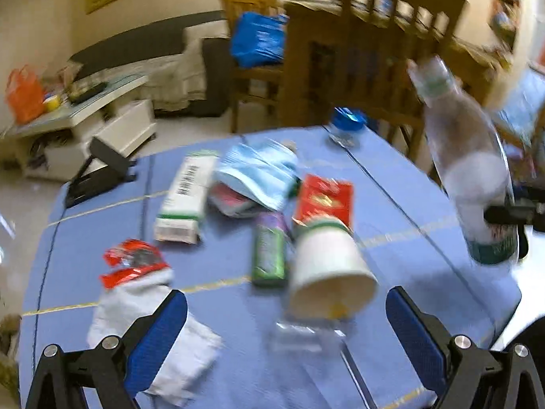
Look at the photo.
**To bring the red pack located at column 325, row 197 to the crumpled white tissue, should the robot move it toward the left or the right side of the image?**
left

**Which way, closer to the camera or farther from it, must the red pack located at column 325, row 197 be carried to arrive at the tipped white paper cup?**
closer

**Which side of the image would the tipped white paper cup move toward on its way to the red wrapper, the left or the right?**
left

